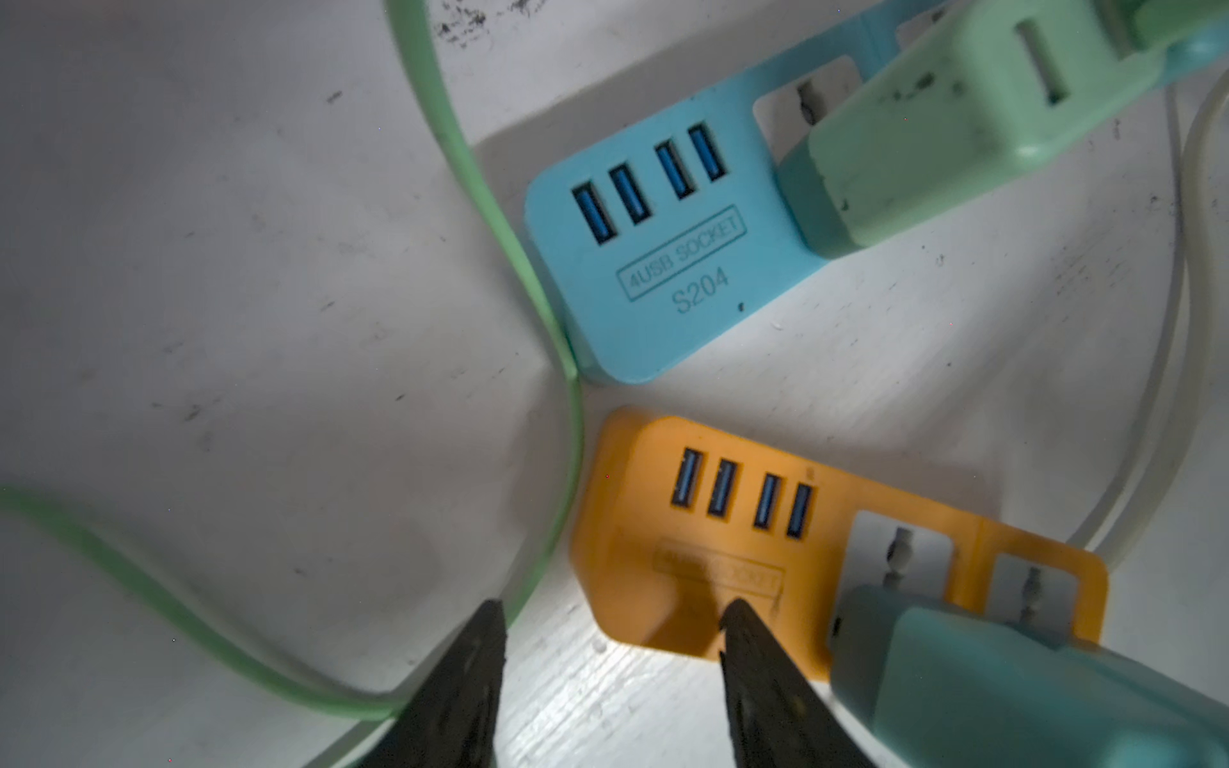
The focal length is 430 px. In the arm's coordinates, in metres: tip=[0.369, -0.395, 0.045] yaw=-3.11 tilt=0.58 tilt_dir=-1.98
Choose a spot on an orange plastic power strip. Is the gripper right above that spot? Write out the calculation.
Orange plastic power strip: at (631, 505)
Spot straight below the gripper: (612, 619)
Error right in the image ≈ 0.004 m
Error up in the image ≈ 0.024 m
Image right, in the arm's axes = (cos(yaw), sin(yaw)) = (cos(-3.11), sin(-3.11)) = (-1.000, -0.032)
Image up, in the arm's axes = (-sin(yaw), cos(yaw)) = (0.032, -1.000)
Move = error right × image right + error up × image up = 0.004 × (-1.000, -0.032) + 0.024 × (0.032, -1.000) = (-0.003, -0.024) m
New position = tip + move = (0.369, -0.395) + (-0.003, -0.024) = (0.366, -0.419) m
Distance to move = √((-0.003)² + (-0.024)²) = 0.024 m
Lined up (within 0.02 m)? 0.024 ≥ 0.02, so no
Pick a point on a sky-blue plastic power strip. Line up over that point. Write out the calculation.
Sky-blue plastic power strip: at (637, 340)
Spot straight below the gripper: (612, 619)
Error right in the image ≈ 0.005 m
Error up in the image ≈ 0.058 m
Image right, in the arm's axes = (cos(yaw), sin(yaw)) = (cos(-3.11), sin(-3.11)) = (-1.000, -0.032)
Image up, in the arm's axes = (-sin(yaw), cos(yaw)) = (0.032, -1.000)
Move = error right × image right + error up × image up = 0.005 × (-1.000, -0.032) + 0.058 × (0.032, -1.000) = (-0.003, -0.058) m
New position = tip + move = (0.369, -0.395) + (-0.003, -0.058) = (0.366, -0.453) m
Distance to move = √((-0.003)² + (-0.058)²) = 0.058 m
Lined up already (within 0.02 m)? 0.058 ≥ 0.02, so no
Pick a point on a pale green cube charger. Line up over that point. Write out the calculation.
Pale green cube charger: at (930, 152)
Spot straight below the gripper: (612, 619)
Error right in the image ≈ 0.046 m
Error up in the image ≈ 0.085 m
Image right, in the arm's axes = (cos(yaw), sin(yaw)) = (cos(-3.11), sin(-3.11)) = (-1.000, -0.032)
Image up, in the arm's axes = (-sin(yaw), cos(yaw)) = (0.032, -1.000)
Move = error right × image right + error up × image up = 0.046 × (-1.000, -0.032) + 0.085 × (0.032, -1.000) = (-0.043, -0.086) m
New position = tip + move = (0.369, -0.395) + (-0.043, -0.086) = (0.326, -0.481) m
Distance to move = √((-0.043)² + (-0.086)²) = 0.096 m
Lined up already (within 0.02 m)? 0.096 ≥ 0.02, so no
